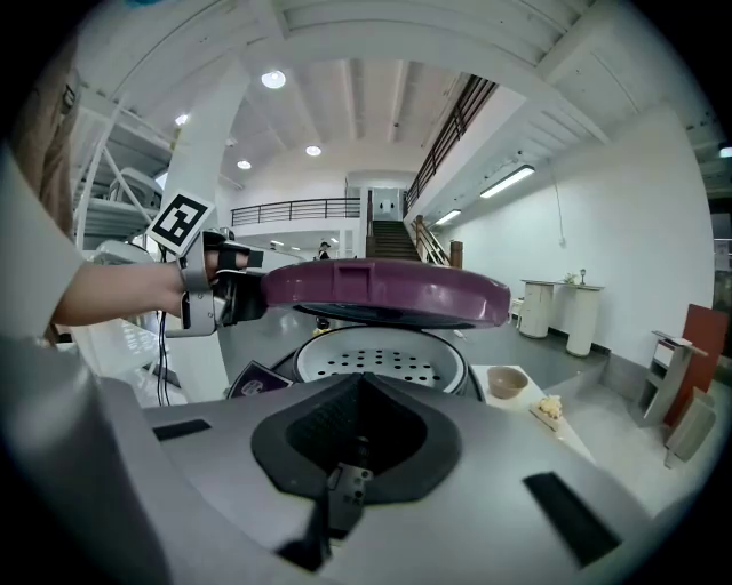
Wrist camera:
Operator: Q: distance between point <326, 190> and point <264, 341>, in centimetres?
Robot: ~660.0 cm
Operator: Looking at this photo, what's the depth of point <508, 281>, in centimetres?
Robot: ~272.6 cm
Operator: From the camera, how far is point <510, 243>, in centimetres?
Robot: ~260.5 cm
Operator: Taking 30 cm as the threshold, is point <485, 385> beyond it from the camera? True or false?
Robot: true
